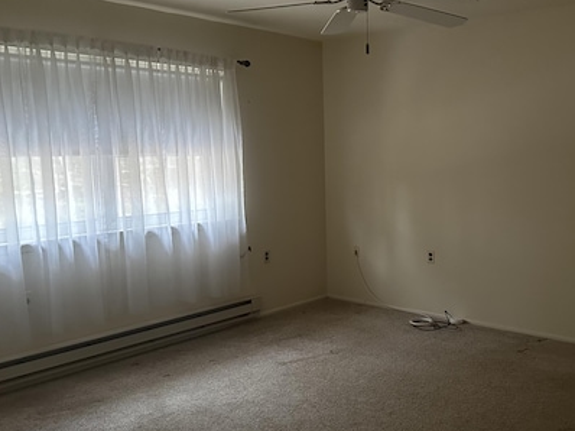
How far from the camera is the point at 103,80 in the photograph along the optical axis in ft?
14.3

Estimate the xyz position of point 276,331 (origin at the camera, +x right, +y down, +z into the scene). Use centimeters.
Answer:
(-8, 95, 510)

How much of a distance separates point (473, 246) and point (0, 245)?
3416 mm

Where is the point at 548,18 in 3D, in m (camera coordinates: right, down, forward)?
(1.90, -1.43, 4.43)

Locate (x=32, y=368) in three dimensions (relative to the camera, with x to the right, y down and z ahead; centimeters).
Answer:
(-159, 96, 407)

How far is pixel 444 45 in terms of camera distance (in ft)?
16.6

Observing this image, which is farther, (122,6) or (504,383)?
(122,6)

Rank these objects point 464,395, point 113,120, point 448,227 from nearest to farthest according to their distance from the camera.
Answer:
point 464,395 < point 113,120 < point 448,227

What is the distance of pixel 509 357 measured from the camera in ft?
13.8

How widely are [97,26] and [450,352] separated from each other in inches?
131

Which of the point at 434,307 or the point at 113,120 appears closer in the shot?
the point at 113,120

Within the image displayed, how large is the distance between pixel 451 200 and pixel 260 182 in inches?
65.1

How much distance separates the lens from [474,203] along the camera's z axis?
4.97 metres

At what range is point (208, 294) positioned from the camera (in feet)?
16.6

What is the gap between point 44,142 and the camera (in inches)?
160

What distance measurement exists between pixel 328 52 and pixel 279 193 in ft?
4.69

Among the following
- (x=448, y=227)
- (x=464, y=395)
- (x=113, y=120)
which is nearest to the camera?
(x=464, y=395)

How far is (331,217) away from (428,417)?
299cm

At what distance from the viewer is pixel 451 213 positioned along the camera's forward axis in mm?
5140

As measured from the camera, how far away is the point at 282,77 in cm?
563

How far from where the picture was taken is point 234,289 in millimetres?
5254

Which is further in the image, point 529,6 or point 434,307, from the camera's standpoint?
point 434,307

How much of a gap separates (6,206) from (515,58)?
3.64m
